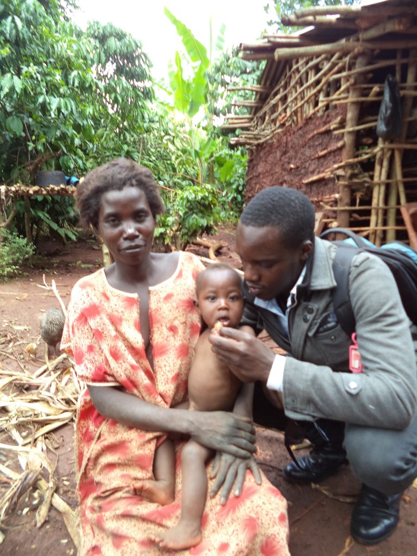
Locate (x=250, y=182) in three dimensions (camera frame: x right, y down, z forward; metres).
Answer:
(1.13, -2.56, 10.35)

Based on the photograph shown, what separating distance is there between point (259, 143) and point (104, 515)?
8.79 m

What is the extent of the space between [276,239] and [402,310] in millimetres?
528

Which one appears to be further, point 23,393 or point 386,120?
point 386,120

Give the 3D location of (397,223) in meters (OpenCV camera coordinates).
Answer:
(2.48, -0.72, 5.06)

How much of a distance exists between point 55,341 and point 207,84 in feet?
32.7

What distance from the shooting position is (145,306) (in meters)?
1.72

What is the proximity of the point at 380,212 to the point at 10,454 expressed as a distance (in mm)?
4498

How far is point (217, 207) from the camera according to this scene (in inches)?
338

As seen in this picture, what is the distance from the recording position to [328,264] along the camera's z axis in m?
1.56

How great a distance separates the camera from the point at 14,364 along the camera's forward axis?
3.55 metres

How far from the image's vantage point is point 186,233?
7539 mm

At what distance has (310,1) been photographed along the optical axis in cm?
1062

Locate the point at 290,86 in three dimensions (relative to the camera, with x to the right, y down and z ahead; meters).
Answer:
(1.45, -3.39, 6.81)

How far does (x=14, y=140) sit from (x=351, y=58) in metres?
5.64

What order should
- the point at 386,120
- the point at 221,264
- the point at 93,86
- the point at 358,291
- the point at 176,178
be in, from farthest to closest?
the point at 176,178 > the point at 93,86 > the point at 386,120 > the point at 221,264 > the point at 358,291

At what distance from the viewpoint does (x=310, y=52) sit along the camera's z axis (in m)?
4.64

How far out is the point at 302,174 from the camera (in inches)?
246

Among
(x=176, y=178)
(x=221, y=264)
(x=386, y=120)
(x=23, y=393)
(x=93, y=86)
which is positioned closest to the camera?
(x=221, y=264)

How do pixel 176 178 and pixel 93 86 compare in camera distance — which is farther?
pixel 176 178

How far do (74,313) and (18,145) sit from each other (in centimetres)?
657

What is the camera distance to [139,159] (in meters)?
8.30

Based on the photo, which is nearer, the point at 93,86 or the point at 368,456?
the point at 368,456
